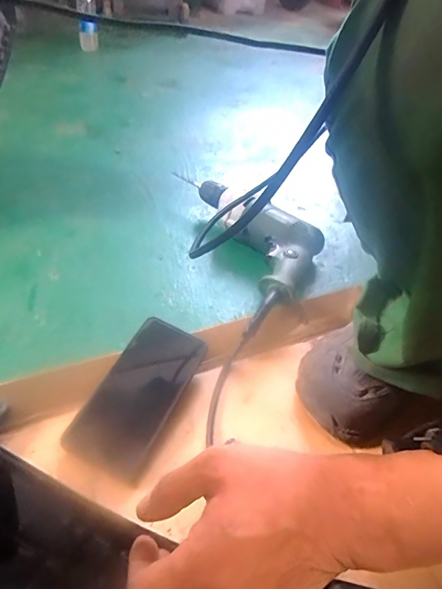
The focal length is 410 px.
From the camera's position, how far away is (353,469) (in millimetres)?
229

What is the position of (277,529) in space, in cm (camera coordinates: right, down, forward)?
(3.0, 12.4, 21.7)

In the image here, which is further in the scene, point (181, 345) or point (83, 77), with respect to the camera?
point (83, 77)

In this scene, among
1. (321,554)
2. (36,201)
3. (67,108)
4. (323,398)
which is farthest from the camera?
(67,108)

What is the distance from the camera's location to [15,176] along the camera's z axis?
0.781 metres

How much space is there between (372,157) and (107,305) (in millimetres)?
418

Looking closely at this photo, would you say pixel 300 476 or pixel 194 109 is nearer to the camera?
pixel 300 476

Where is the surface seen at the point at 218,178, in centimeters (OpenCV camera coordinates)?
(-0.5, -24.6, 87.1)

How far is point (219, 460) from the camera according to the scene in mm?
245

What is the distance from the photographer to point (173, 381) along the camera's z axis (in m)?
0.431

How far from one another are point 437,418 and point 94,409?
1.132 ft

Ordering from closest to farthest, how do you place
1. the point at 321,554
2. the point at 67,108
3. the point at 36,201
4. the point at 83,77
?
the point at 321,554, the point at 36,201, the point at 67,108, the point at 83,77

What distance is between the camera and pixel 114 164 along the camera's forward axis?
857 mm

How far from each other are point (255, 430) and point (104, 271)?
32.7 centimetres

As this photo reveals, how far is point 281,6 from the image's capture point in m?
2.398

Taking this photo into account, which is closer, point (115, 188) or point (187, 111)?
point (115, 188)

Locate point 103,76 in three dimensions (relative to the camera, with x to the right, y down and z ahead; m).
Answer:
(-0.370, -0.687, 1.297)

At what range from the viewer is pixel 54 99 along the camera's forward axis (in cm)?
110.6

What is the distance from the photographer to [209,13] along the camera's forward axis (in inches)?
88.71

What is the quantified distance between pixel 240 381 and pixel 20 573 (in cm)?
26.1

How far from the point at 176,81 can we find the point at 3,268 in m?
0.958

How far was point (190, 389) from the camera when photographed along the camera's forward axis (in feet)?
1.450

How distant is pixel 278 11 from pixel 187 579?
2.858m
